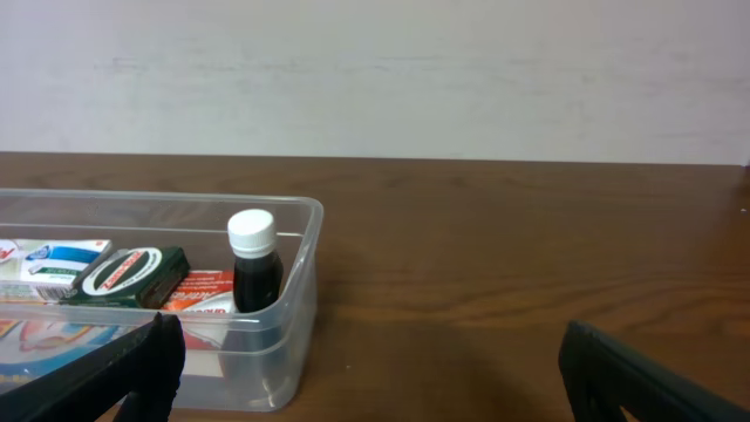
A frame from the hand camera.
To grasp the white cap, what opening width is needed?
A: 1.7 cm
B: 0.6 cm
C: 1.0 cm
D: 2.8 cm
D
